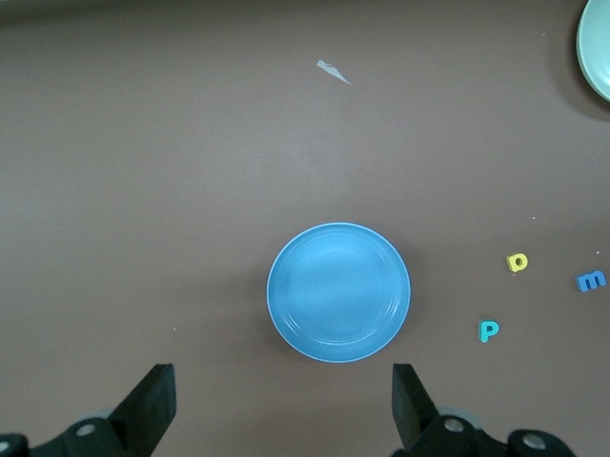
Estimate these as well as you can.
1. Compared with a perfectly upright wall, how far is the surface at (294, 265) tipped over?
Approx. 74°.
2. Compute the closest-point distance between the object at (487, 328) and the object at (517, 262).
Approx. 7.7 cm.
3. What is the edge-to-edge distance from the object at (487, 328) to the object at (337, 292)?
Approx. 11.5 cm.
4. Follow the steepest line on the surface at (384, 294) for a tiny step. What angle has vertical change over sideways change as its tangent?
Approx. 12°.
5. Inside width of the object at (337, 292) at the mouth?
Approx. 18.5 cm.
